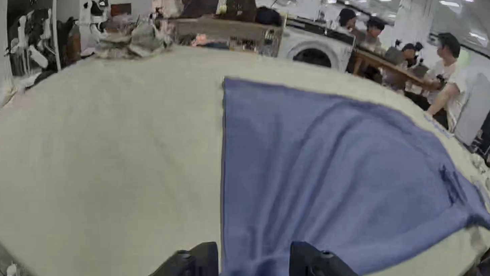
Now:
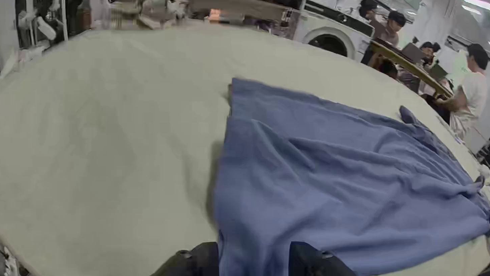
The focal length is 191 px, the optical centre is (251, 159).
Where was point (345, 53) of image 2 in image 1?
[328, 64]
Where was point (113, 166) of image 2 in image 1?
[114, 182]
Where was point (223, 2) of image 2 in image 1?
[208, 26]
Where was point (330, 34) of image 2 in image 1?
[313, 48]
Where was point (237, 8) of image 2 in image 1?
[222, 30]
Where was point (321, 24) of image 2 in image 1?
[304, 39]
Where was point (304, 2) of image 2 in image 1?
[285, 19]
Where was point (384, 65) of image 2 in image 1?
[367, 71]
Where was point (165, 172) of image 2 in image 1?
[164, 185]
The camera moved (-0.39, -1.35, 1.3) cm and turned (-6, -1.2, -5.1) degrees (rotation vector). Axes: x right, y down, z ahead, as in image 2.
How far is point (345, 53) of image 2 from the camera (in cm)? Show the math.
In image 1: (328, 64)
Lens distortion: too large to triangulate
Estimated depth ≈ 125.3 cm
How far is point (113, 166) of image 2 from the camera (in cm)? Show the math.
In image 1: (114, 182)
Lens distortion: too large to triangulate
Estimated depth ≈ 15.8 cm
